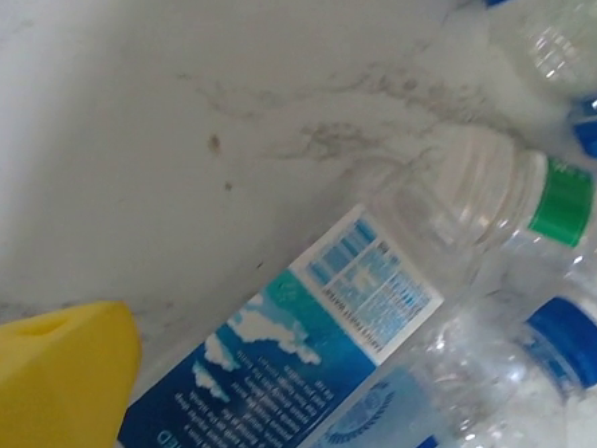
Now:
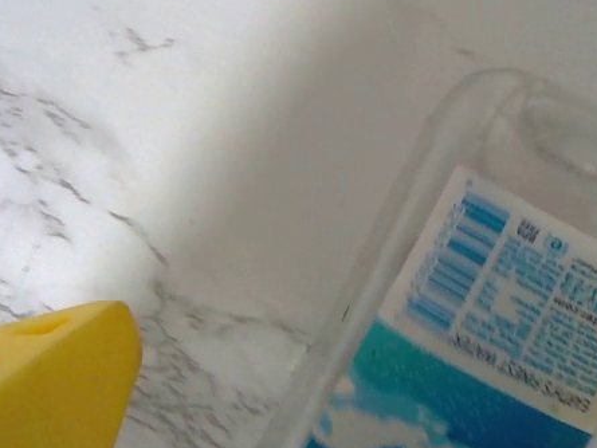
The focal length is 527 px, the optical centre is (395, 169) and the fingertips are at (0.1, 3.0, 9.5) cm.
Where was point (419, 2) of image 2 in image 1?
[142, 49]
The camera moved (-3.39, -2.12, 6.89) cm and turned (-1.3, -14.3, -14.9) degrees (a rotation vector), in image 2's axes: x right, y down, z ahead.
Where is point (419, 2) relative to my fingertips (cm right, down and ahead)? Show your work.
Match in image 1: (142, 49)
Lens distortion: small
Without the rotation = (142, 49) rotated by (1.3, 14.3, 14.9) degrees = (324, 5)
Shift in x = 324 - 419 = -95 px
Pixels from centre = 324 - 395 = -71 px
Depth = (focal length × move right - pixels from centre × move ahead) / shift = (527 × (-3.39) - (-71) × 6.89) / (-95) = (-1786.53 - (-489.19)) / (-95) = -1297.34 / (-95) = 13.7 cm
Right of the camera = (x - centre x) × depth / focal length = (419 - 395) × 13.7 / 527 = 0.6 cm
Down from the camera = (y - centre y) × depth / focal length = (2 - 169) × 13.7 / 527 = -4.3 cm
From the fingertips = (right, down, depth) - fingertips = (0.6, -4.3, 13.7) - (0.1, 3.0, 9.5) = (0.5, -7.3, 4.2) cm
Between the fingers? no
